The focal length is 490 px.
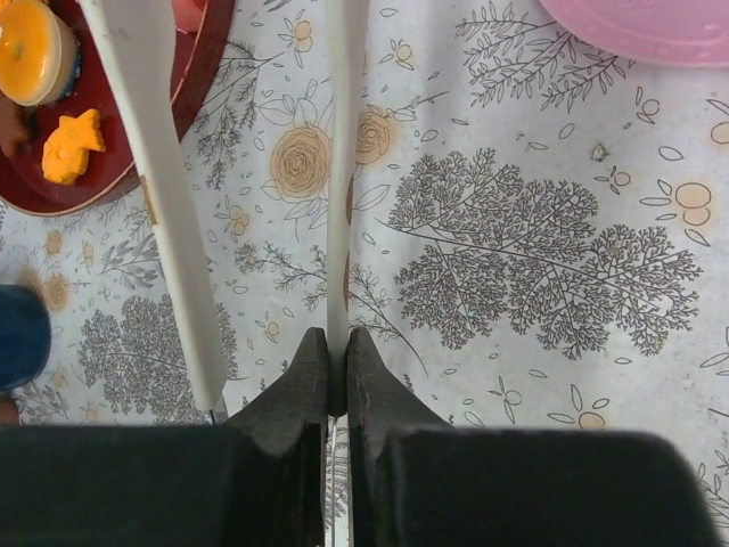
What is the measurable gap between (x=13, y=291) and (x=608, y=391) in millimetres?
409

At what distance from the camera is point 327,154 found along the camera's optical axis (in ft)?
0.852

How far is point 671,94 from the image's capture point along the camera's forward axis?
0.629 feet

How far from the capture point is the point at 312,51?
26.3 cm

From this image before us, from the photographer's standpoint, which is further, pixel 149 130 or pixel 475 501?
pixel 149 130

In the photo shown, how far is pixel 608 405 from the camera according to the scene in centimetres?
20.0

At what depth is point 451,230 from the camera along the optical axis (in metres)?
0.230

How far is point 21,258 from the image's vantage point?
392 mm

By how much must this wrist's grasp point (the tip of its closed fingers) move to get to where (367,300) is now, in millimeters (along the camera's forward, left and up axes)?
(100, -9, 7)

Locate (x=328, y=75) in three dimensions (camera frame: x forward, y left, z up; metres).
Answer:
(0.259, 0.019, 0.104)

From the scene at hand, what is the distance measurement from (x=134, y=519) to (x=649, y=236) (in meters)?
0.209

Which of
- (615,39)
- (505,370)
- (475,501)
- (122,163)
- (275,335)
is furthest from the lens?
(122,163)

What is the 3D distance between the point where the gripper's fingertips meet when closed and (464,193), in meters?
0.110

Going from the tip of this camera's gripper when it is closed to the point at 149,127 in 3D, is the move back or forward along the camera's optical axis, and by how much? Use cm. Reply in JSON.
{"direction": "back", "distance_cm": 3.8}

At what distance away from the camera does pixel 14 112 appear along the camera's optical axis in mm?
357

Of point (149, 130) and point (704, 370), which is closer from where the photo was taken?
point (149, 130)

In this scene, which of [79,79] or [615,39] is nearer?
[615,39]

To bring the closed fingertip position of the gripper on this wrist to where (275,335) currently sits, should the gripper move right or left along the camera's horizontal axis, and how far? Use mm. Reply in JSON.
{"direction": "left", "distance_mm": 43}

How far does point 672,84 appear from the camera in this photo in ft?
0.628

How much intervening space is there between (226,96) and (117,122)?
96mm

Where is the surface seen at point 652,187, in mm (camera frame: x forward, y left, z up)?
(194, -111, 33)

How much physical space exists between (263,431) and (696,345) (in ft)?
0.591

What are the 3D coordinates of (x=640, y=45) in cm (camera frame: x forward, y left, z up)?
(17.8, -9.8, 8.1)

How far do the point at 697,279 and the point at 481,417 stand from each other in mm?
102

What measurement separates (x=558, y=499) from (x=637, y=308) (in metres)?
0.190

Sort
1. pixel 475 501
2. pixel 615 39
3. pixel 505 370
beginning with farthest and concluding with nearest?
pixel 505 370 → pixel 615 39 → pixel 475 501

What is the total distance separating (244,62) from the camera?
0.284 meters
